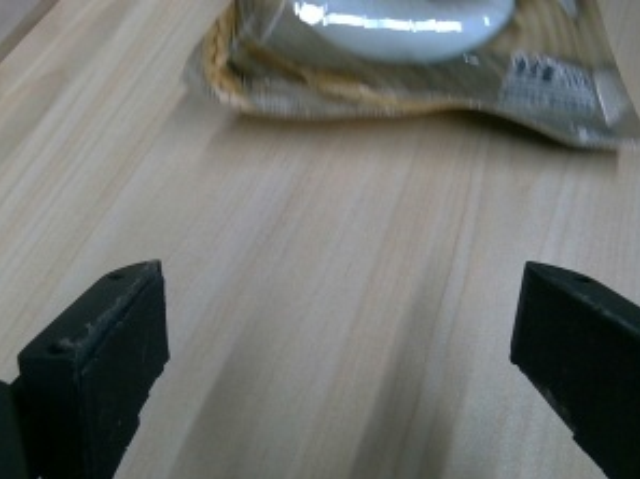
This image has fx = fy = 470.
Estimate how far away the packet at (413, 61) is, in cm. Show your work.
True span ≈ 14.6 cm
Endpoints: (200, 46), (621, 76)
Apparent span = sqrt((621 - 200)^2 + (76 - 46)^2) = 422 px
Distance = focal length * true span / apparent span = 470 * 14.6 / 422 = 16.3 cm
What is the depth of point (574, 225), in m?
0.147
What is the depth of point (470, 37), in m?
0.148
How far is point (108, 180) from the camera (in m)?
0.150
